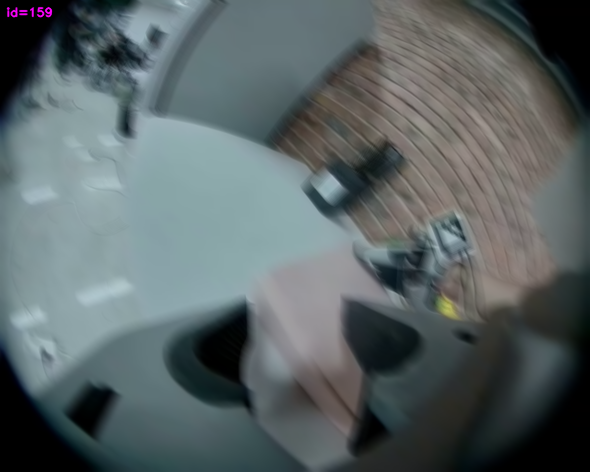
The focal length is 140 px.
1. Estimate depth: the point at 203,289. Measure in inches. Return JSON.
{"value_in": 3.9}
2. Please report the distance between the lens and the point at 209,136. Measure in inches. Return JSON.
{"value_in": 9.4}
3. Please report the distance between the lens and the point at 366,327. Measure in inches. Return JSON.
{"value_in": 2.5}
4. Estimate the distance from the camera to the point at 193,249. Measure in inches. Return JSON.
{"value_in": 4.5}
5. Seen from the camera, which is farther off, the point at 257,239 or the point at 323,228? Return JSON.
{"value": "point at 323,228"}
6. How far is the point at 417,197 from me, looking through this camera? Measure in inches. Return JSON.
{"value_in": 16.0}
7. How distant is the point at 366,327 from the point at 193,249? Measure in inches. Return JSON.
{"value_in": 5.9}
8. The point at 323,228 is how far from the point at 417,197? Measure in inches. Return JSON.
{"value_in": 16.0}
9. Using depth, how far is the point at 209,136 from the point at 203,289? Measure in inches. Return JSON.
{"value_in": 12.4}
